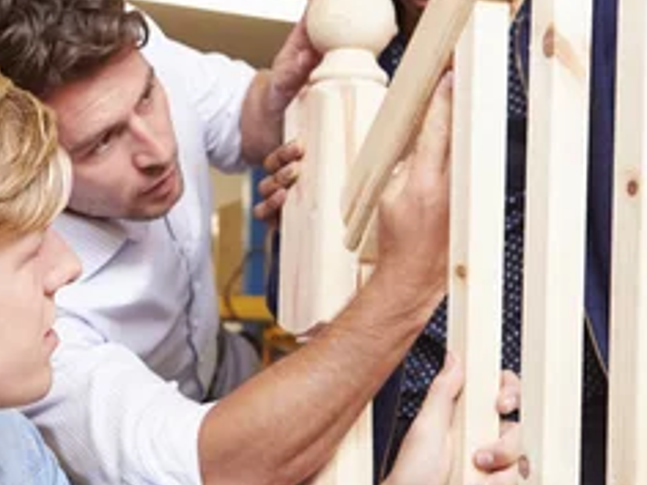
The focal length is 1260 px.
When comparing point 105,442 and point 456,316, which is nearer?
point 456,316

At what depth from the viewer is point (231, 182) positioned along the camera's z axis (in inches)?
511

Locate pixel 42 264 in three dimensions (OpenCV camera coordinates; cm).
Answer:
(-24, 2, 108)

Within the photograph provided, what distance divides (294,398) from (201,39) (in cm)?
681

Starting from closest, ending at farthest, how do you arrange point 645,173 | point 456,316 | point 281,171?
point 645,173 < point 456,316 < point 281,171

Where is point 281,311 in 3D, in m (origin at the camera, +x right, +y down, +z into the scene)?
(-0.05, 0.08, 1.38)

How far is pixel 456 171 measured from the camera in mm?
1165

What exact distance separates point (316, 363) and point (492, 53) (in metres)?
0.33

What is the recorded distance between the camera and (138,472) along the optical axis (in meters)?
1.40

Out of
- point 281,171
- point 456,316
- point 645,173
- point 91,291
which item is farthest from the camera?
point 91,291

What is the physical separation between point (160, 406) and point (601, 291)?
20.9 inches

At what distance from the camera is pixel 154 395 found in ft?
4.80

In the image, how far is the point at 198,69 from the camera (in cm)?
205

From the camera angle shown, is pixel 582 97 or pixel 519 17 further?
pixel 519 17

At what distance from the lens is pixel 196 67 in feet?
6.73

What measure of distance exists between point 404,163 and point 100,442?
1.66 feet

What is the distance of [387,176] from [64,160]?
317 millimetres

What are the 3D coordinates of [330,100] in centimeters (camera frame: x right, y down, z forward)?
(1, -15, 132)

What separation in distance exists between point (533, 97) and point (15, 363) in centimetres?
49

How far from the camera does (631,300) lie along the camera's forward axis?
3.14 ft

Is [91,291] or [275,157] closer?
[275,157]

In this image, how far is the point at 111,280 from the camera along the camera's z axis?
180 cm

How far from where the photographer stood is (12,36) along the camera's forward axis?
1559 millimetres
